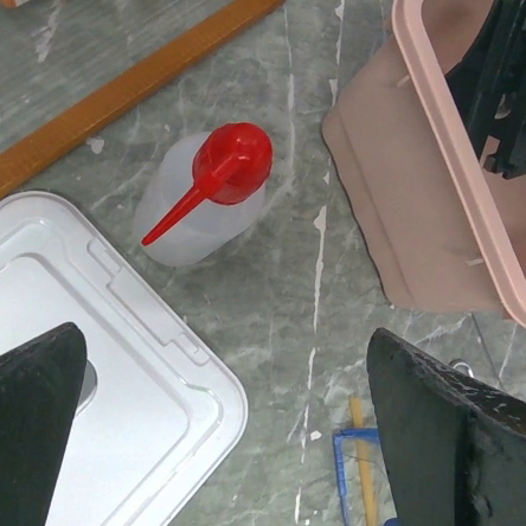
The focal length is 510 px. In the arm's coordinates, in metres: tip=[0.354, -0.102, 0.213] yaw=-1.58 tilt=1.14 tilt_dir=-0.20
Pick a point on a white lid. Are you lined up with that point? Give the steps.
White lid: at (27, 273)
Where the gripper would land if lowered vertically: (121, 363)
Gap right in the picture ≈ -0.059 m
Gap up in the picture ≈ 0.052 m
Picture right, in the arm's axes = (cos(yaw), sin(yaw)) = (cos(-1.58), sin(-1.58)) = (-0.009, -1.000)
Picture up, in the arm's axes = (-sin(yaw), cos(yaw)) = (1.000, -0.009)
Move = gap right × picture right + gap up × picture up = -0.059 × (-0.009, -1.000) + 0.052 × (1.000, -0.009) = (0.053, 0.059) m
Target = tip + move = (0.354, -0.102) + (0.053, 0.059) = (0.407, -0.043) m
Length of the move = √(0.053² + 0.059²) = 0.079 m
Lined up (within 0.02 m)? 0.079 ≥ 0.02, so no
